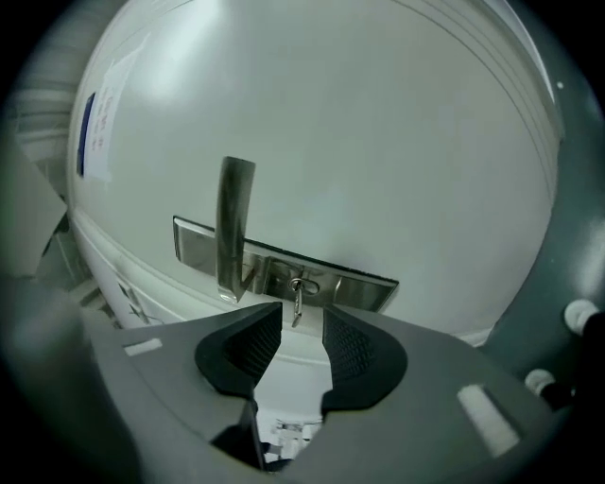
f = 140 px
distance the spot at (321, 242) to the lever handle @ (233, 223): 95 mm
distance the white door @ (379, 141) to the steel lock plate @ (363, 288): 169 mm
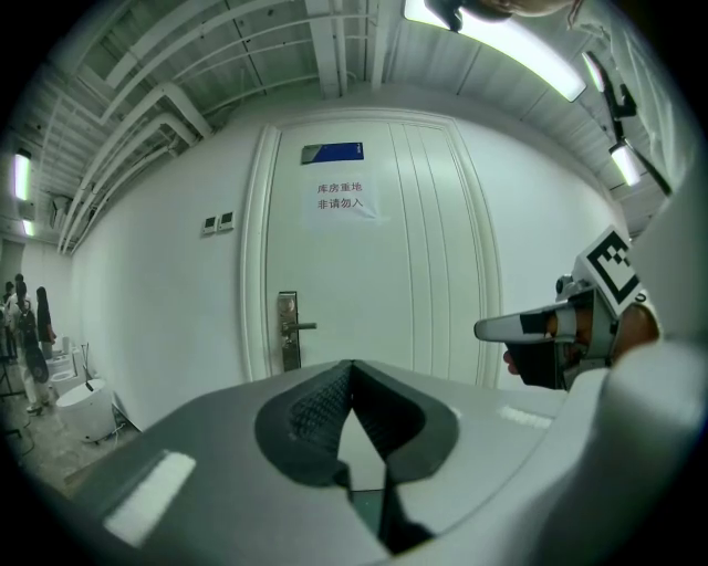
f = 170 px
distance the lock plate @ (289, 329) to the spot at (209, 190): 844 mm
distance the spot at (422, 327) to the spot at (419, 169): 679 mm
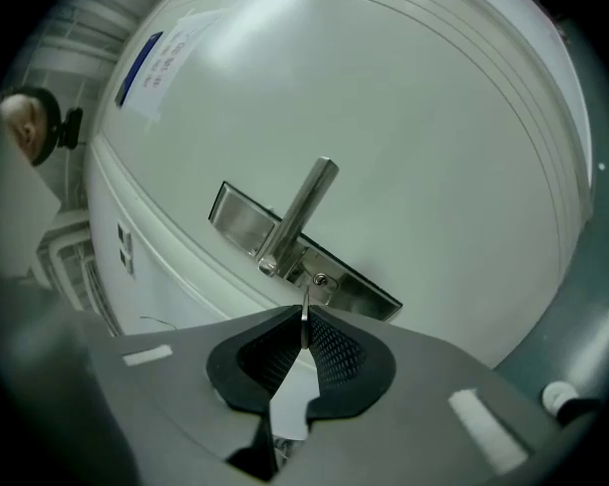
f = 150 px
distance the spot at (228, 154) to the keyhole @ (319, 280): 217 mm
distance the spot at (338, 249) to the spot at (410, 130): 178 mm
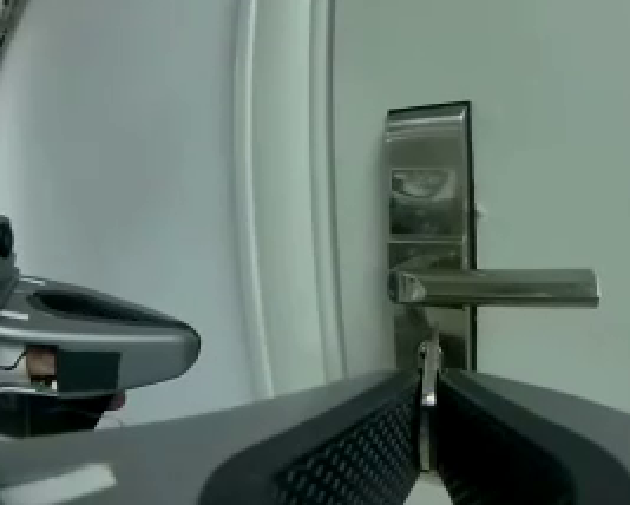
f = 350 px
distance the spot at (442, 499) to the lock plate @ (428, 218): 276 mm
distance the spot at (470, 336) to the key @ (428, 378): 170 mm
